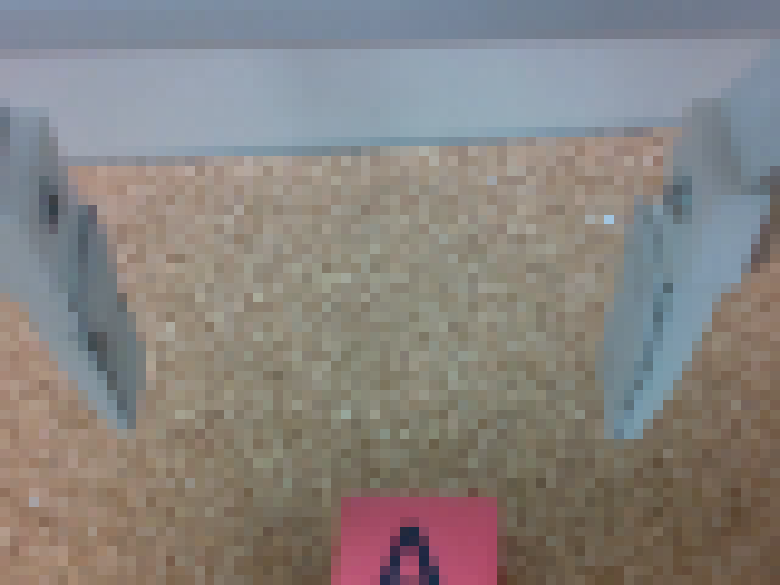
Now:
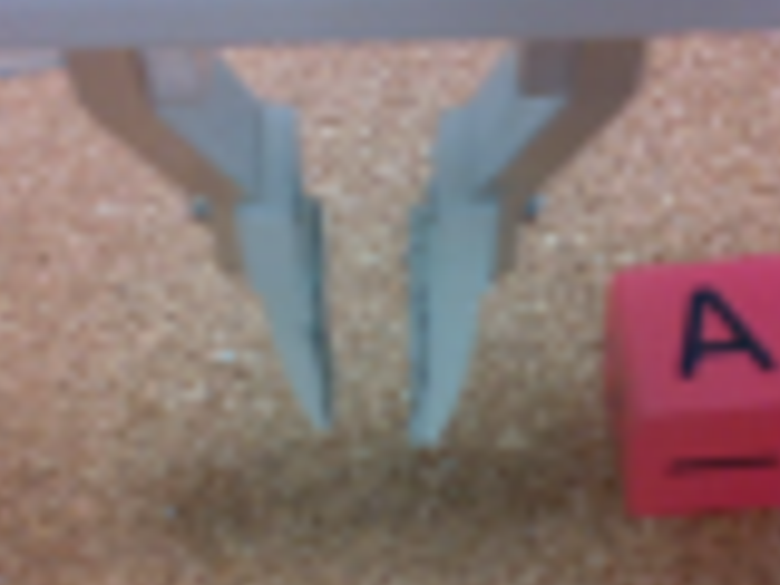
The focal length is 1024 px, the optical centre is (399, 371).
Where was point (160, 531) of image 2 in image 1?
out of view
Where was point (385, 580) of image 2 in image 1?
out of view
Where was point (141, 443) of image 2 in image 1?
out of view
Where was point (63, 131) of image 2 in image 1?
out of view
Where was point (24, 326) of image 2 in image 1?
out of view
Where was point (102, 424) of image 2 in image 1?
out of view
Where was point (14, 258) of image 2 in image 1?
out of view
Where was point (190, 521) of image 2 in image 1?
out of view
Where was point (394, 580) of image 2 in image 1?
out of view
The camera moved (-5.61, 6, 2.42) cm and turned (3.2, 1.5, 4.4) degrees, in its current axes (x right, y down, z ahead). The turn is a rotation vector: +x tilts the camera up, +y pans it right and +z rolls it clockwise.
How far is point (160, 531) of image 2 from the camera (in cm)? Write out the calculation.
In image 1: out of view, so can't triangulate
Depth ≈ 21.4 cm
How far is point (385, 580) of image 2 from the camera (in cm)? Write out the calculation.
In image 1: out of view, so can't triangulate
Depth ≈ 20.0 cm
